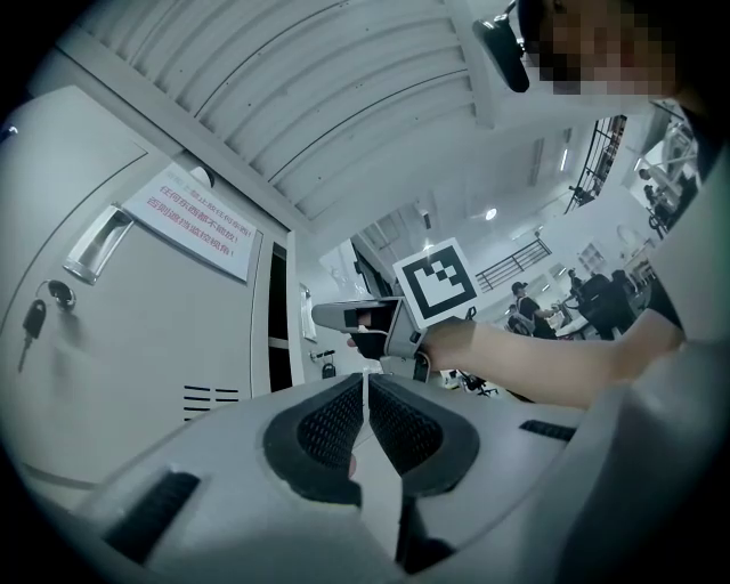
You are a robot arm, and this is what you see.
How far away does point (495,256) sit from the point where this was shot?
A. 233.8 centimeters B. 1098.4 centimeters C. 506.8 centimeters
C

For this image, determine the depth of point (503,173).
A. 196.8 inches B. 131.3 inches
B

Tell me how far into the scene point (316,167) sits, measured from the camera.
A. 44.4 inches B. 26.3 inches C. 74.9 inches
A

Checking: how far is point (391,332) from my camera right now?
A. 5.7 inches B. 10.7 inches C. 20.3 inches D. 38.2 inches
A

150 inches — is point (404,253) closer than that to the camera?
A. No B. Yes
A

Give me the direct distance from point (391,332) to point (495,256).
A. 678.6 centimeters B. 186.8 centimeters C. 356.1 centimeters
A

